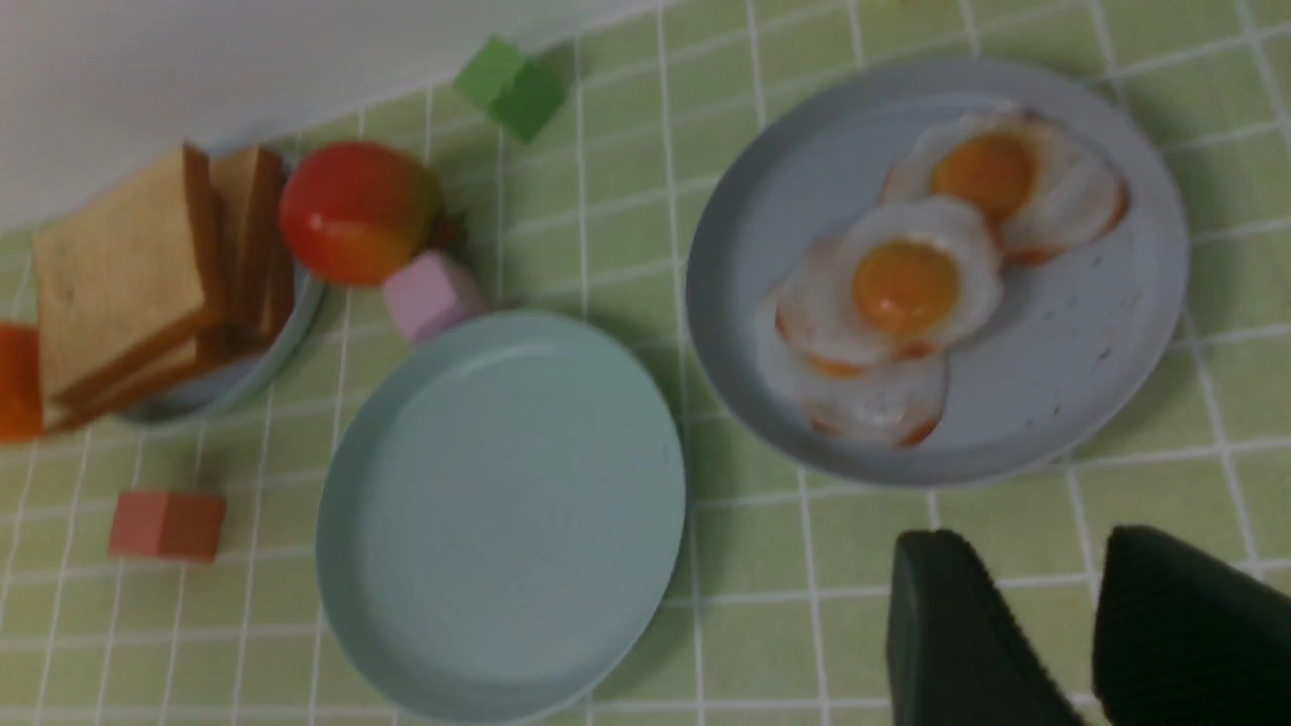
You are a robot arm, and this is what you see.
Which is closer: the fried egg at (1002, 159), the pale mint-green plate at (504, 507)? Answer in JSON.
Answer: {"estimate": "fried egg"}
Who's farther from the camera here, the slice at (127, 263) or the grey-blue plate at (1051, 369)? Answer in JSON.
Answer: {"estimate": "slice"}
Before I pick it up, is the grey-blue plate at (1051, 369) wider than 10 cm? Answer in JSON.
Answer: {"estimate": true}
